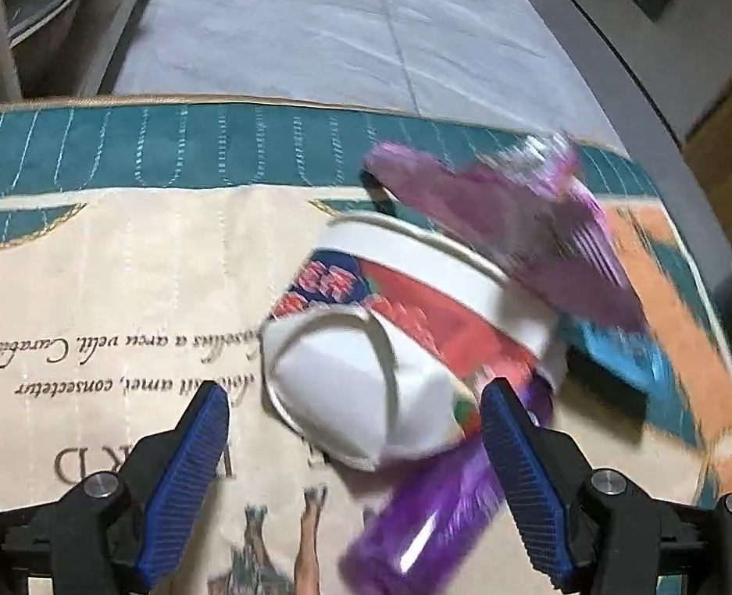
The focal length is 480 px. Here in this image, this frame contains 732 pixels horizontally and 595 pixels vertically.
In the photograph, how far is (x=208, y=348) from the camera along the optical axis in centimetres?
16.1

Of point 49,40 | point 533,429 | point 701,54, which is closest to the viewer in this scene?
point 533,429

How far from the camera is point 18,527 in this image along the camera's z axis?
0.063 metres

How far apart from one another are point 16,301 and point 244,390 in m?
0.093

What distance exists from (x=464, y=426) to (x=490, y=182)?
0.082 meters

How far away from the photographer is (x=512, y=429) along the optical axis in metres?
0.096

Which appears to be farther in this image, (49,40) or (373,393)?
(49,40)

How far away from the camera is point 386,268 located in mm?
166

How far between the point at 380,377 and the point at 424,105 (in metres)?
0.594

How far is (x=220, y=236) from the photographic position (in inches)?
7.18

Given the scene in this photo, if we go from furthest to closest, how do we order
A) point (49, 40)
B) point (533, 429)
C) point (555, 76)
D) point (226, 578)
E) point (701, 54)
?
1. point (555, 76)
2. point (701, 54)
3. point (49, 40)
4. point (226, 578)
5. point (533, 429)

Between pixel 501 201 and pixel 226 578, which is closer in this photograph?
pixel 226 578

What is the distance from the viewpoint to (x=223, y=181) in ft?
0.635

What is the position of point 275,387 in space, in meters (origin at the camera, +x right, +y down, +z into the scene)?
(-0.030, 0.030, 0.154)

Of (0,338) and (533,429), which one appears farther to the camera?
(0,338)

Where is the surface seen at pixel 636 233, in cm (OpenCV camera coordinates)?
(16.6, -3.7, 25.9)

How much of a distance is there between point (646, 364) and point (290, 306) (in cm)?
15.3

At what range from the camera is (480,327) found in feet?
0.517

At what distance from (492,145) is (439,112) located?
0.439 meters

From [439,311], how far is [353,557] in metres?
0.087

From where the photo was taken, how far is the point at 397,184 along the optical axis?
7.68 inches

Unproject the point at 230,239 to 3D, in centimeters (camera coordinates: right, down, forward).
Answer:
(-5.3, -2.3, 18.3)

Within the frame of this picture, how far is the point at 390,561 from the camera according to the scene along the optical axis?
12.1cm
